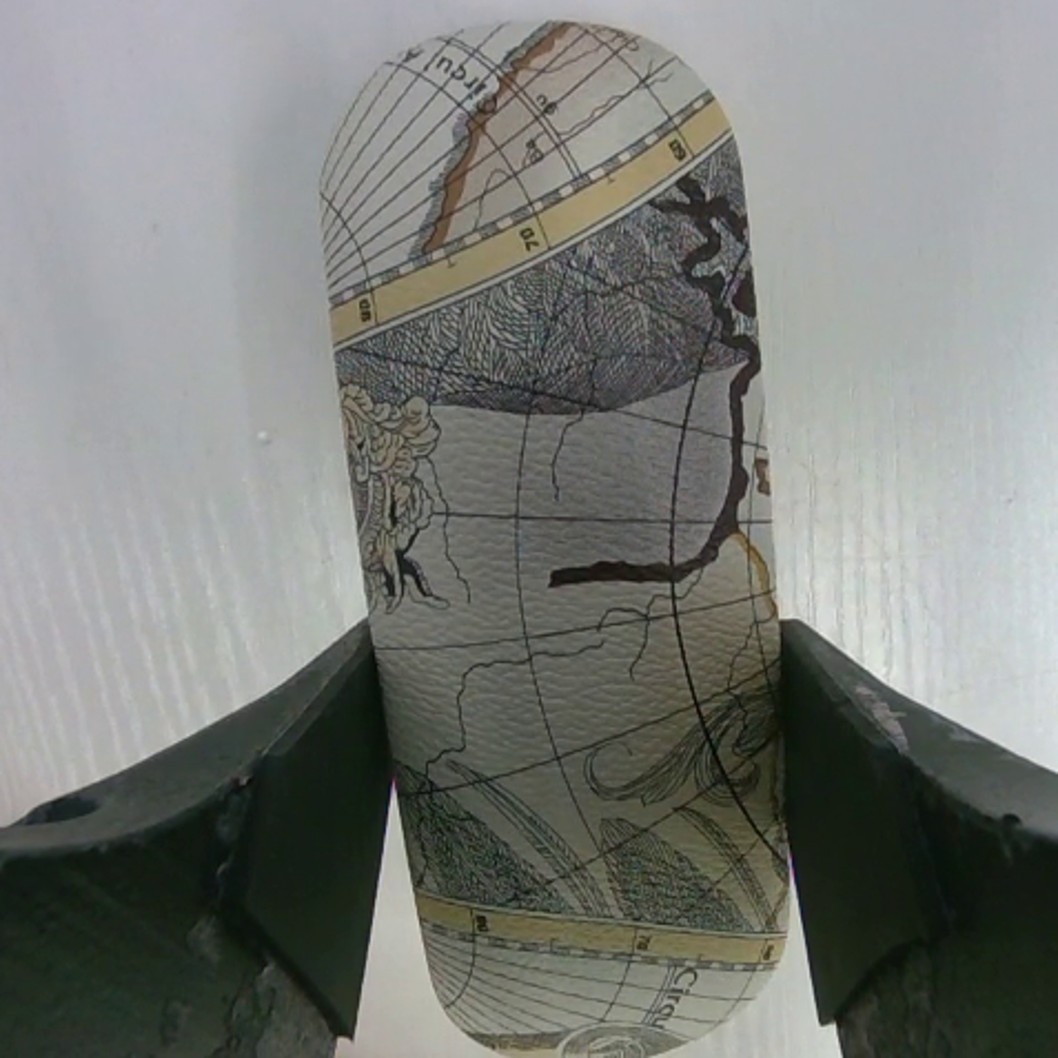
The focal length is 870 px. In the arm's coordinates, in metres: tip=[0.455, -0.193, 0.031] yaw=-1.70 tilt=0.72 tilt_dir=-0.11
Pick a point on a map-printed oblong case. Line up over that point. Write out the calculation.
Map-printed oblong case: pixel (546, 435)
Spot straight below the gripper: (587, 635)
Gap right in the image ≈ -0.005 m
Gap up in the image ≈ 0.036 m
Image right, in the arm's axes = (cos(yaw), sin(yaw)) = (cos(-1.70), sin(-1.70)) = (-0.129, -0.992)
Image up, in the arm's axes = (-sin(yaw), cos(yaw)) = (0.992, -0.129)
Move = gap right · image right + gap up · image up = -0.005 · (-0.129, -0.992) + 0.036 · (0.992, -0.129) = (0.036, 0.000) m
Goal = tip + move = (0.455, -0.193) + (0.036, 0.000) = (0.491, -0.193) m
Length of the move = √(0.036² + 0.000²) = 0.036 m
Lined up to begin with (within 0.02 m)? 0.036 ≥ 0.02, so no
